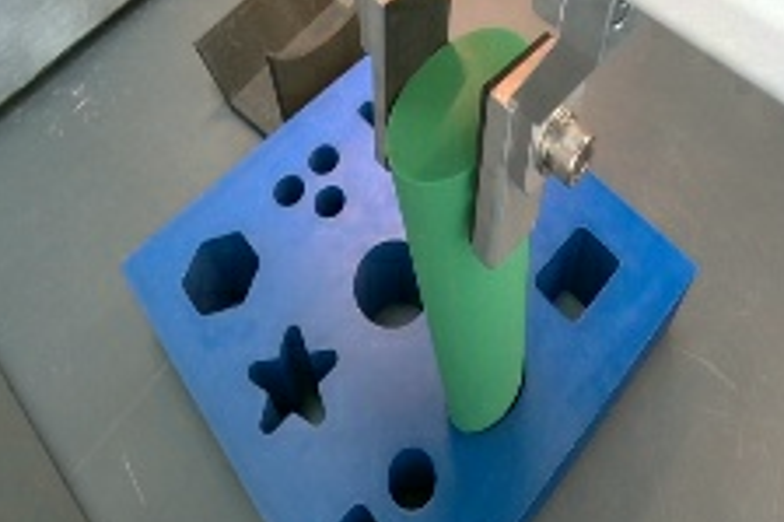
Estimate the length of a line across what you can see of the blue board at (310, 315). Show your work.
True size ≈ 23.6 cm
Opposite edges: (177, 217), (546, 488)
Size in pixels = √((546 - 177)² + (488 - 217)²) = 458 px
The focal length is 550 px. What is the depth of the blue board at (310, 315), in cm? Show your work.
Depth = focal length · true size / size in pixels = 550 · 23.6 / 458 = 28.3 cm
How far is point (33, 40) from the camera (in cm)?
44.5
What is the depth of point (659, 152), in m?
0.393
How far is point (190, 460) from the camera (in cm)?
31.4
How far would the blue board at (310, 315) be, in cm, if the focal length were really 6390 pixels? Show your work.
Depth = focal length · true size / size in pixels = 6390 · 23.6 / 458 = 329.3 cm
